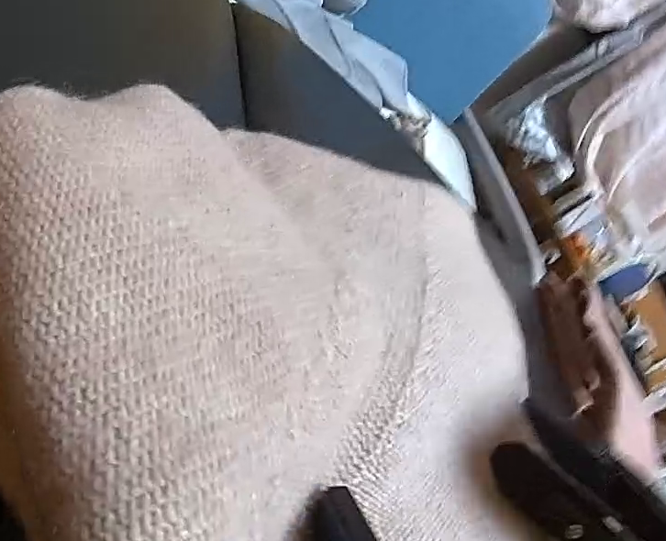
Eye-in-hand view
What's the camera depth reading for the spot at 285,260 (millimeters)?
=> around 151 mm
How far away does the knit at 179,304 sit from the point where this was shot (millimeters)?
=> around 108 mm
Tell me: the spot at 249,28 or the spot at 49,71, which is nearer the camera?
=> the spot at 49,71
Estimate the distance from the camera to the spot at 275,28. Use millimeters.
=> around 430 mm
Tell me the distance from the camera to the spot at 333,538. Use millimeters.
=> around 98 mm
